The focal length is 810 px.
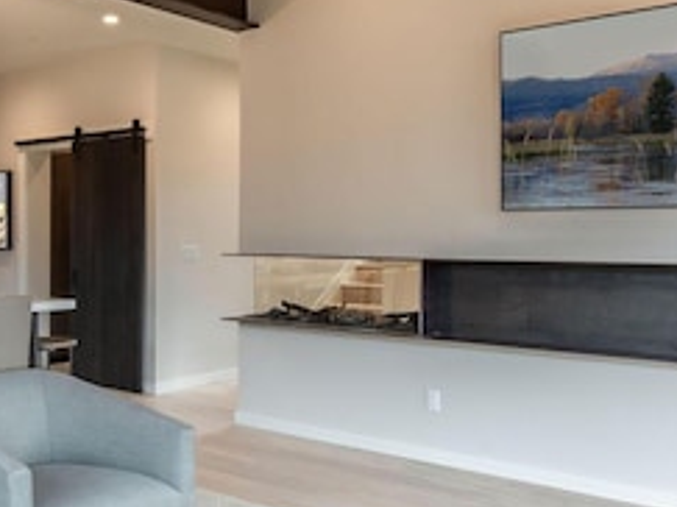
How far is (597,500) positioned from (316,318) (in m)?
1.90

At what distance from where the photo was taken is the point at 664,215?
398 centimetres

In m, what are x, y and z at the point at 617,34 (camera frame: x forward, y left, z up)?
(4.06, -1.32, 1.06)

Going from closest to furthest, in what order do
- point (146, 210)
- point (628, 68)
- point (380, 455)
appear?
1. point (628, 68)
2. point (380, 455)
3. point (146, 210)

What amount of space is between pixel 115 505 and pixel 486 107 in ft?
9.49

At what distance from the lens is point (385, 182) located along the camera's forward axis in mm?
4820

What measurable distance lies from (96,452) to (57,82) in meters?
4.83

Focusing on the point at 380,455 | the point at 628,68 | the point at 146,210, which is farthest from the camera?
the point at 146,210

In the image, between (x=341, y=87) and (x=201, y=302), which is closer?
(x=341, y=87)

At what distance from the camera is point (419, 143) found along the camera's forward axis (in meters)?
4.70

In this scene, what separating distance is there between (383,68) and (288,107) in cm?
71

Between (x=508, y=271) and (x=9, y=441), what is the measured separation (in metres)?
2.61

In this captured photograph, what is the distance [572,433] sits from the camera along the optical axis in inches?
166

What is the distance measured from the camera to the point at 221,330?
7072 mm

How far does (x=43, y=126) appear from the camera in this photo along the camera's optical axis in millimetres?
7032

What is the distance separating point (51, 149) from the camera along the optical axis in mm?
7088

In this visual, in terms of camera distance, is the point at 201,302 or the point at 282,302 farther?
the point at 201,302

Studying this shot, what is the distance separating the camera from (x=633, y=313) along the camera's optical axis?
13.3 feet

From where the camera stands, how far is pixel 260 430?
525cm

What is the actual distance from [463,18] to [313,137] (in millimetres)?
1161

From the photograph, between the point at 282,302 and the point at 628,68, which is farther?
the point at 282,302

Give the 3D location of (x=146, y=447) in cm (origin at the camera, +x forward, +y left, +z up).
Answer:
(289, 71, -70)

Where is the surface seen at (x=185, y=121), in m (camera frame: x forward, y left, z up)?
(6.63, 1.30, 1.11)
